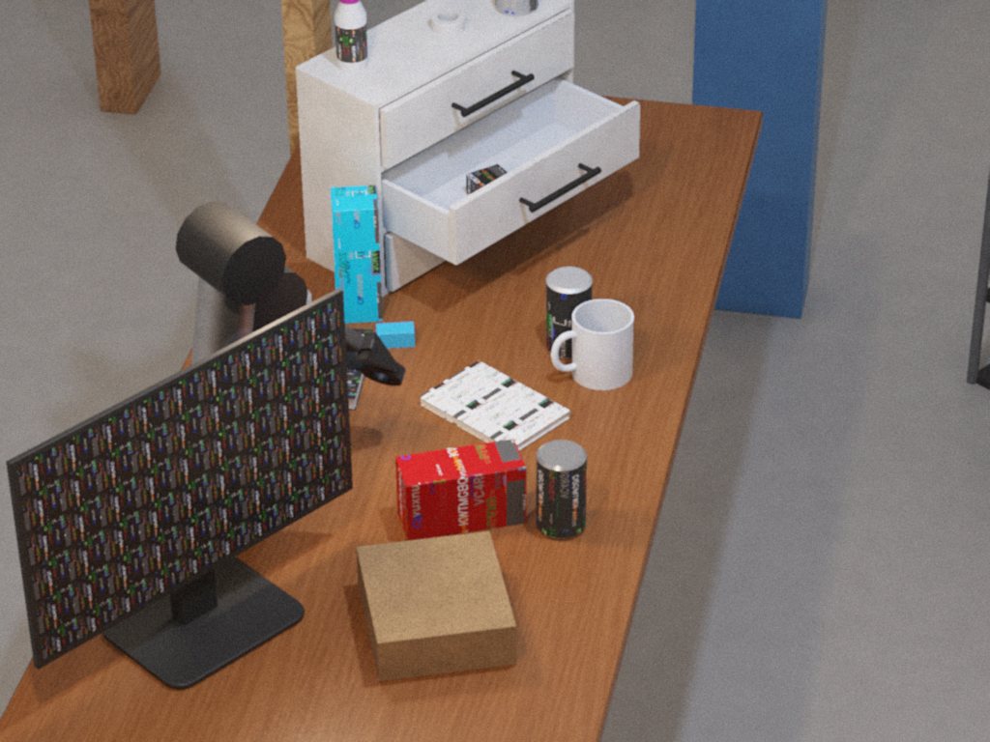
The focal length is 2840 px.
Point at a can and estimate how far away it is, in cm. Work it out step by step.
Location: (561, 489)
Edges: (561, 440), (561, 538)
Apparent span = 538 - 440 = 98 px
True span: about 13.3 cm
Distance from the camera = focal length * true span / apparent span = 2840 * 13.3 / 98 = 385.4 cm
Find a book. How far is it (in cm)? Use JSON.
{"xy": [494, 406], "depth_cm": 398.5}
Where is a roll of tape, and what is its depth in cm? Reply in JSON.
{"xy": [383, 374], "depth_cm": 387.0}
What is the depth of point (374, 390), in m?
4.04
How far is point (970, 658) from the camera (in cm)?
493.7
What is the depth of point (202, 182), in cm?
624.1
